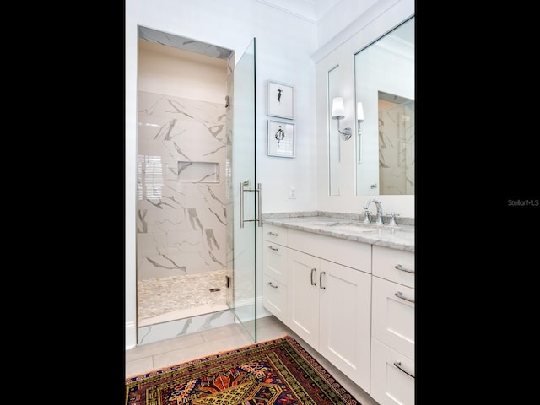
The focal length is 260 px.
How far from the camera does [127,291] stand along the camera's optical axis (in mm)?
1765

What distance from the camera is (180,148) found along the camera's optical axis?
10.3ft

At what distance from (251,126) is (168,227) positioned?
1.92 metres

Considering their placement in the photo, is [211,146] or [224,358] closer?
[224,358]

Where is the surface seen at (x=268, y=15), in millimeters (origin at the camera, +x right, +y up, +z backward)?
(-11, 1594, -2248)

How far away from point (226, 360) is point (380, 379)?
869 mm

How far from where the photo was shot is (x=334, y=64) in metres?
2.21

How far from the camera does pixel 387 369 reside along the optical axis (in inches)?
42.0

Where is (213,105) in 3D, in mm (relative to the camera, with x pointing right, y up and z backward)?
(-702, 1219, -3297)

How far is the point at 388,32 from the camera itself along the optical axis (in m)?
1.75

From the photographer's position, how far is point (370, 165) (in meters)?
1.93

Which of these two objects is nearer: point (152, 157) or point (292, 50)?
point (292, 50)

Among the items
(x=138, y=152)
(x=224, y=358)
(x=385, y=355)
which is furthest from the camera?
(x=138, y=152)

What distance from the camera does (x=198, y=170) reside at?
3264mm

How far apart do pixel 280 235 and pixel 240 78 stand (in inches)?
46.1

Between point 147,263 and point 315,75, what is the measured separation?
265 centimetres

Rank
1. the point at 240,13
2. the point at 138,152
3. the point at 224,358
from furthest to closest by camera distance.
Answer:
the point at 138,152
the point at 240,13
the point at 224,358

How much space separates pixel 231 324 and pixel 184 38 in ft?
7.15

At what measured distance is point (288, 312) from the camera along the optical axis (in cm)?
177

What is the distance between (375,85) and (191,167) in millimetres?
2213

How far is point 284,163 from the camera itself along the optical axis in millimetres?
2309

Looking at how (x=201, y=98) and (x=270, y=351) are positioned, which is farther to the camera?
(x=201, y=98)

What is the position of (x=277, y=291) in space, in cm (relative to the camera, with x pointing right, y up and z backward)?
(5, -65, -192)
